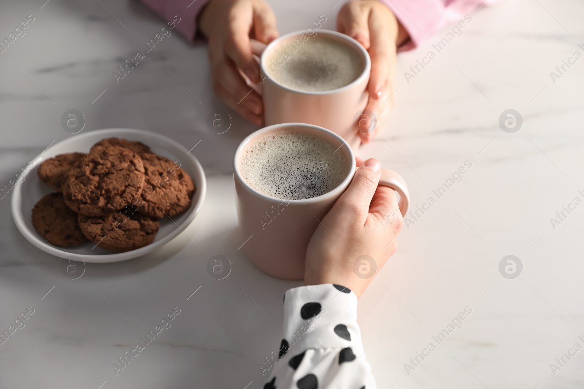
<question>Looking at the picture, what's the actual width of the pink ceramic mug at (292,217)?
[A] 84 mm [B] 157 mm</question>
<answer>A</answer>
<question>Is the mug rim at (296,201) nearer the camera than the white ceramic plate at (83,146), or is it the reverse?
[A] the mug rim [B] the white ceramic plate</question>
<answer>A</answer>
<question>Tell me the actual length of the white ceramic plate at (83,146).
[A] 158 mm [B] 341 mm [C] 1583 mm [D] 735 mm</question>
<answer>A</answer>
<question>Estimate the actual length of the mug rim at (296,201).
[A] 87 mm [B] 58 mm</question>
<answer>A</answer>
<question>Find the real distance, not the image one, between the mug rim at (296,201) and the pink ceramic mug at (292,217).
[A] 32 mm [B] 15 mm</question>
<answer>B</answer>
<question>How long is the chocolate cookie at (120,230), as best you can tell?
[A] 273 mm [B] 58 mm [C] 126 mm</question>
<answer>B</answer>
